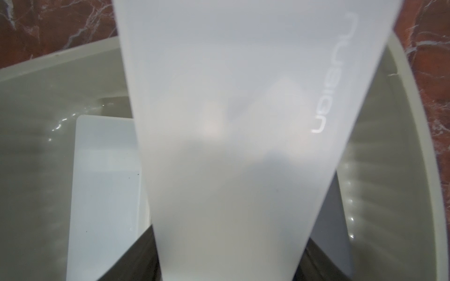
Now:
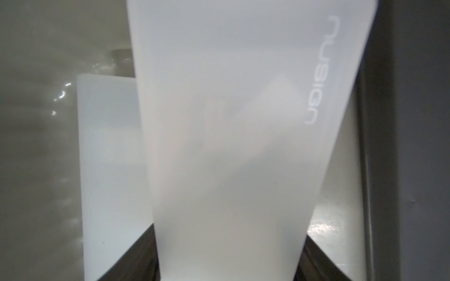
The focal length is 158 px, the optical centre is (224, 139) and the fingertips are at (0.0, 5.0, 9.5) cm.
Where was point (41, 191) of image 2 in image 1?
[33, 199]
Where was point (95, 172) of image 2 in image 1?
[84, 178]
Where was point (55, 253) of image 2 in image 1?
[39, 251]
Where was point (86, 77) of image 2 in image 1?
[83, 116]
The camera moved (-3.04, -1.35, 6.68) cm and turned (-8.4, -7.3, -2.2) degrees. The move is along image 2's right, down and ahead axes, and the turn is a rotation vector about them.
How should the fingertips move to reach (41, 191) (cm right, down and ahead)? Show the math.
Same point in image 1: (33, 199)
Lens distortion: small
Without the rotation = (33, 199) rotated by (8.4, 7.3, 2.2) degrees = (80, 162)
Disparity in x = 80 - 41 = 39 px
Pixels from centre = 80 - 224 = -144 px
Depth = (focal length * move right - pixels from centre * move ahead) / disparity = (158 * (-3.04) - (-144) * 6.68) / 39 = (-480.32 - (-961.92)) / 39 = 481.6 / 39 = 12.3 cm
Right of the camera ≈ -14.3 cm
Down from the camera ≈ 3.9 cm
Offset = (right, down, depth) - fingertips = (-14.3, 3.9, 12.3) - (0.0, 5.0, 9.5) = (-14.3, -1.1, 2.8) cm
Between the fingers? no
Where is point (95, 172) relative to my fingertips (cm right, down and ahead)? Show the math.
Same point in image 1: (84, 178)
Lens distortion: small
Without the rotation = (84, 178) rotated by (8.4, 7.3, 2.2) degrees = (118, 147)
Disparity in y = 147 - 172 = -25 px
Pixels from centre = 147 - 139 = 8 px
Depth = (focal length * move down - pixels from centre * move ahead) / disparity = (158 * (-1.35) - 8 * 6.68) / (-25) = (-213.3 - 53.44) / (-25) = -266.74 / (-25) = 10.7 cm
Right of the camera = (x - centre x) * depth / focal length = (95 - 224) * 10.7 / 158 = -8.7 cm
Down from the camera = (y - centre y) * depth / focal length = (172 - 139) * 10.7 / 158 = 2.2 cm
Offset = (right, down, depth) - fingertips = (-8.7, 2.2, 10.7) - (0.0, 5.0, 9.5) = (-8.7, -2.8, 1.2) cm
Between the fingers? no
